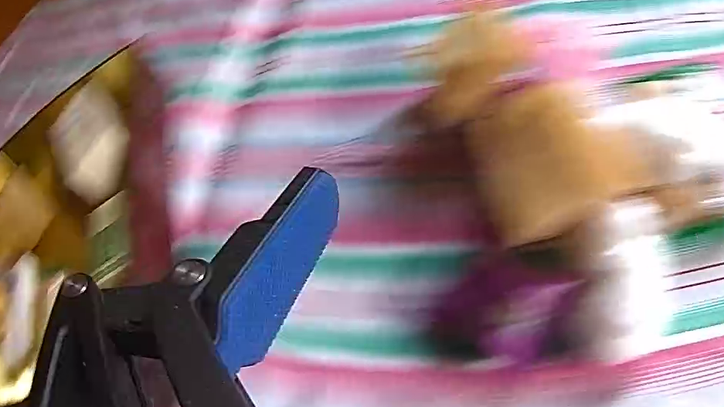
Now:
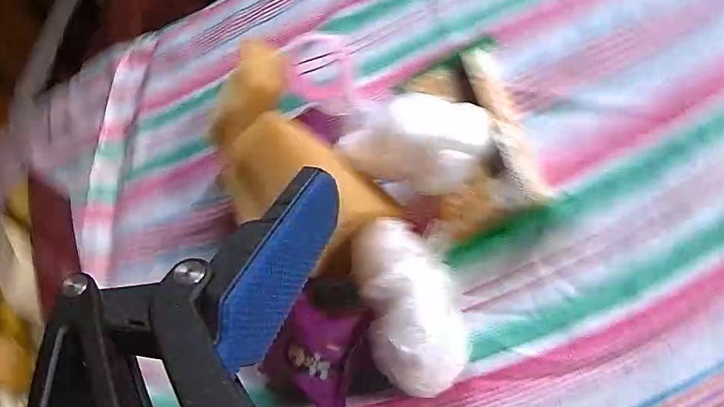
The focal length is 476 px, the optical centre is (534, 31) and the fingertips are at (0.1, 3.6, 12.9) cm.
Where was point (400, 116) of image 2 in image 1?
[649, 114]
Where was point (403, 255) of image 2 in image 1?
[629, 235]
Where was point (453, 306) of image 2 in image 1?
[663, 284]
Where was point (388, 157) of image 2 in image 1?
[630, 147]
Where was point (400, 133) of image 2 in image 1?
[646, 129]
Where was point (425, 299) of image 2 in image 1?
[642, 275]
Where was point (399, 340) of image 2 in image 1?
[607, 309]
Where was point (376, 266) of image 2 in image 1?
[600, 243]
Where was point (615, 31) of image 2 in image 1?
out of view
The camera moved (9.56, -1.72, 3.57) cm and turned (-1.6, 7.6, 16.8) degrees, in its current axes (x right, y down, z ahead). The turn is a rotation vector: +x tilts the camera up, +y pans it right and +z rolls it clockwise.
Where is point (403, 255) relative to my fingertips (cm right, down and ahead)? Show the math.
Same point in image 1: (629, 235)
Lens distortion: too large to triangulate
Depth ≈ 17.1 cm
Right of the camera ≈ -5.3 cm
Down from the camera ≈ 9.0 cm
From the fingertips = (right, down, depth) − fingertips = (-5.3, 9.0, 17.1) − (0.1, 3.6, 12.9) = (-5.4, 5.4, 4.2) cm
Between the fingers? no
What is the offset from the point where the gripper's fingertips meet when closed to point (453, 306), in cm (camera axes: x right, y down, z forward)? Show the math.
Same point in image 1: (663, 284)
Lens distortion: too large to triangulate
Depth ≈ 16.8 cm
Right of the camera ≈ -3.3 cm
Down from the camera ≈ 11.2 cm
From the fingertips = (right, down, depth) − fingertips = (-3.3, 11.2, 16.8) − (0.1, 3.6, 12.9) = (-3.4, 7.6, 3.9) cm
Between the fingers? no
